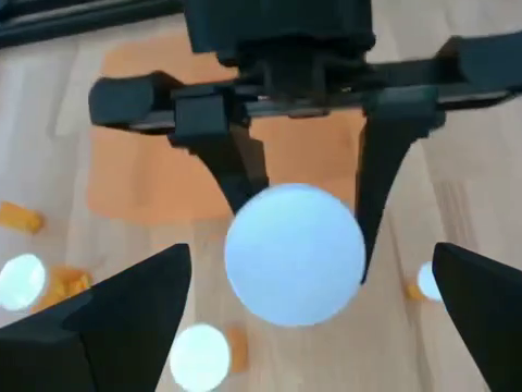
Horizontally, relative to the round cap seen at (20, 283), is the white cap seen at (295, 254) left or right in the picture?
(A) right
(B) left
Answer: (A)
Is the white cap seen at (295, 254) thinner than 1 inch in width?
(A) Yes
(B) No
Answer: (B)
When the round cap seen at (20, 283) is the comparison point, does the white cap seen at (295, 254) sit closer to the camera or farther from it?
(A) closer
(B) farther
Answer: (A)
